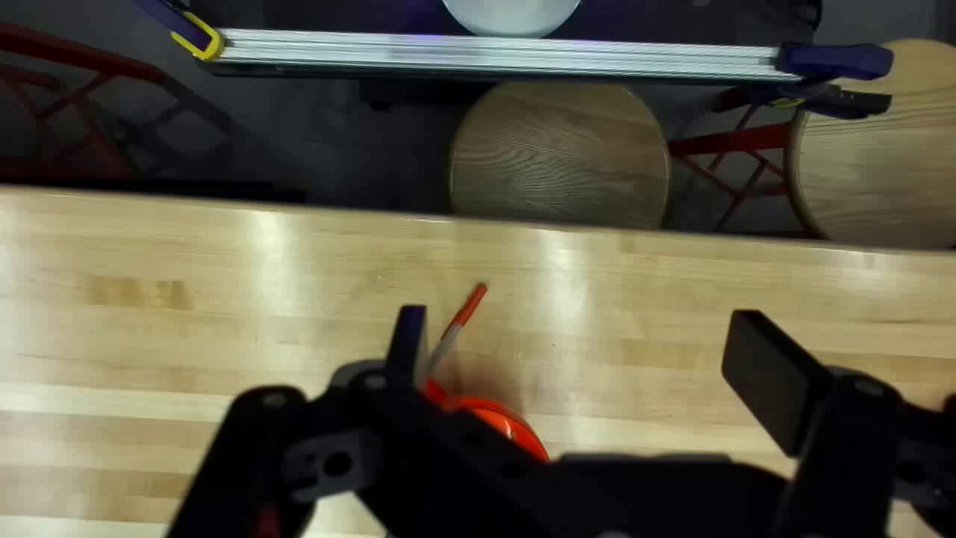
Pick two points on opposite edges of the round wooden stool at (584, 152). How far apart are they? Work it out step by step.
Actual size ≈ 31.5 cm
Endpoints: (454, 143), (667, 159)
Apparent size = √((667 - 454)² + (159 - 143)²) = 214 px
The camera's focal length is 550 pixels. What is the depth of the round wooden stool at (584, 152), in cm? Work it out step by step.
Depth = focal length · actual size / apparent size = 550 · 31.5 / 214 = 81.0 cm
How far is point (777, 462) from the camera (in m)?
0.538
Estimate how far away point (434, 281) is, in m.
0.508
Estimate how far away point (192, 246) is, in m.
0.499
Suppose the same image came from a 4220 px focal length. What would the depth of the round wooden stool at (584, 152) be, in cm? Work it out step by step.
Depth = focal length · actual size / apparent size = 4220 · 31.5 / 214 = 621.2 cm
